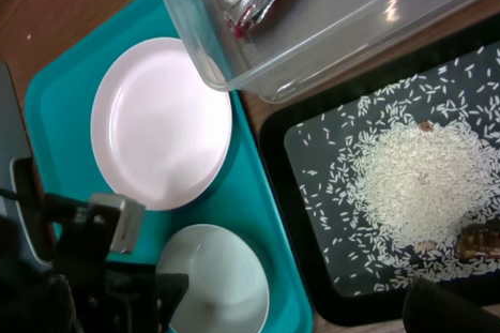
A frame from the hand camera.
Query: Determine whether the white plate at pixel [162, 117] is positioned to the right of the gripper in the frame.
1: Yes
2: No
Result: 2
Query: How far must you still advance to be level with the brown food scrap at pixel [488, 240]?
1: 7cm
2: 4cm
3: 14cm
Result: 3
Query: Going 31cm along the direction the fingers point: short of the teal tray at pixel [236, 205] still?
1: Yes
2: No
Result: 2
